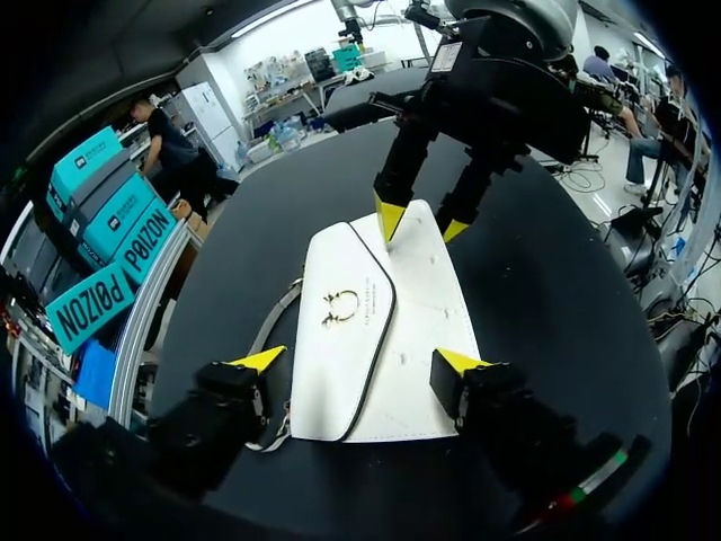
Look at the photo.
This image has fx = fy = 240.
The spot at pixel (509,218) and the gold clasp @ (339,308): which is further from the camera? The spot at pixel (509,218).
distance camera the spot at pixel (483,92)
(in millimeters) About 90 mm.
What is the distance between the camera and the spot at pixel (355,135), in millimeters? About 581 mm.
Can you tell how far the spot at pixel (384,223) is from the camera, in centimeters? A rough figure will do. About 19 cm.
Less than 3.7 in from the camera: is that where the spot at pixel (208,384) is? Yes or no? Yes.
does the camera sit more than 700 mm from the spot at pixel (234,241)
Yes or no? No.
